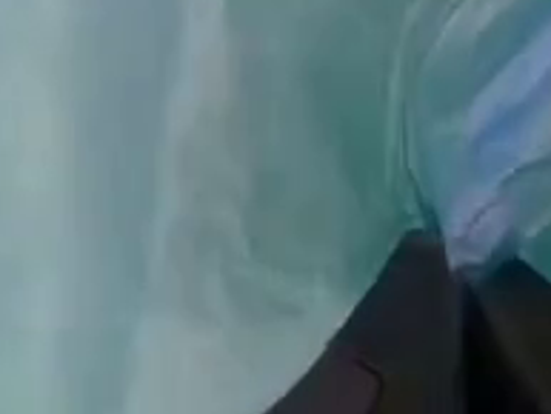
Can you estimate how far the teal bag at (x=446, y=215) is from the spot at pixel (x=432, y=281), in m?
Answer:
~0.023 meters
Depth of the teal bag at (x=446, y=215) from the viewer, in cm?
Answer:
~11.1 centimeters
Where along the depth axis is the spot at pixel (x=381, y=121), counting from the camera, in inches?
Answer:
~4.8 inches
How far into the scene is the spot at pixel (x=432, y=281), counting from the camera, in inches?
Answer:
~3.5 inches
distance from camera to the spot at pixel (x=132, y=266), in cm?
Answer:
~13.4 centimeters
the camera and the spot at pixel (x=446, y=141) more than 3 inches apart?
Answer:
yep
